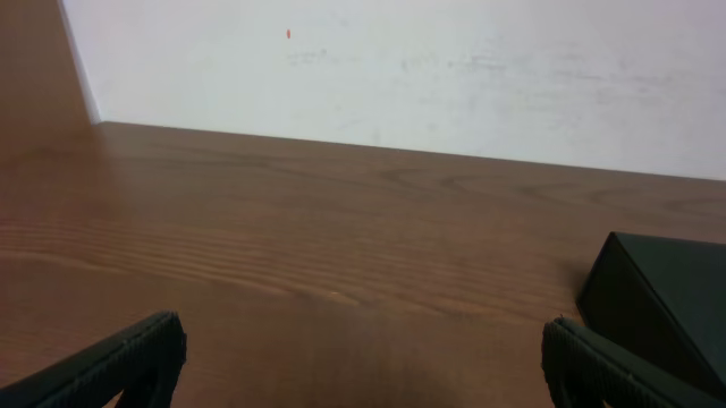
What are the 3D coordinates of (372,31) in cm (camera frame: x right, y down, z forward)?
(1.0, -24.7, 52.1)

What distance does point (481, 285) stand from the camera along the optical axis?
35.0cm

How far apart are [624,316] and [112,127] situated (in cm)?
76.6

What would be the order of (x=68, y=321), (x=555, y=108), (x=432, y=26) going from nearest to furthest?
(x=68, y=321) < (x=432, y=26) < (x=555, y=108)

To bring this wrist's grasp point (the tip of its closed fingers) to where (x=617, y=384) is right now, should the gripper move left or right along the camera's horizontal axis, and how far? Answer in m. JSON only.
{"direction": "right", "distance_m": 0.048}

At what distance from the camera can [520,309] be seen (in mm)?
326

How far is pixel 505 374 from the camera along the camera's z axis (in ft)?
0.888

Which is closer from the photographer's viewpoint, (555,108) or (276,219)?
(276,219)

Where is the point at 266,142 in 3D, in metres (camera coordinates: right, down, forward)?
(-0.166, -0.104, 0.615)

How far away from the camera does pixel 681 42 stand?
48.2cm

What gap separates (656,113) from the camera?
1.749 feet

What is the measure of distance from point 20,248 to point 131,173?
166 millimetres

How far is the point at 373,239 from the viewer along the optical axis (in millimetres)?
403

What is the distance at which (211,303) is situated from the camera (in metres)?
0.315

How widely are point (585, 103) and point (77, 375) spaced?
24.75 inches

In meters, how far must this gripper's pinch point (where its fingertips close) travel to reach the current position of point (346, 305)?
0.233

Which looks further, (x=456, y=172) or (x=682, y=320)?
(x=456, y=172)

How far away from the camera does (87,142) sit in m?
0.582

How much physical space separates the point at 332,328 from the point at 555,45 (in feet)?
1.555

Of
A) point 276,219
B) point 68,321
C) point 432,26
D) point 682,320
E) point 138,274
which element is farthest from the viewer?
point 432,26

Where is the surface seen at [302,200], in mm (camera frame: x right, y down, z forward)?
(-80, -6, 466)

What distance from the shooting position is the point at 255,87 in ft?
1.934

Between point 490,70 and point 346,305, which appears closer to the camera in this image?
point 346,305

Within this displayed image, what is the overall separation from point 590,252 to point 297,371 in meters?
0.332

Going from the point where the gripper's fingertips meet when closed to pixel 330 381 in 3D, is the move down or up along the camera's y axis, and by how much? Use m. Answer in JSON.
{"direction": "down", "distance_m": 0.092}

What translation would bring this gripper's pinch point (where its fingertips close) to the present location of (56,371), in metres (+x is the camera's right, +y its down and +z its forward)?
(-0.052, -0.005, -0.033)

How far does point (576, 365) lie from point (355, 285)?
0.270m
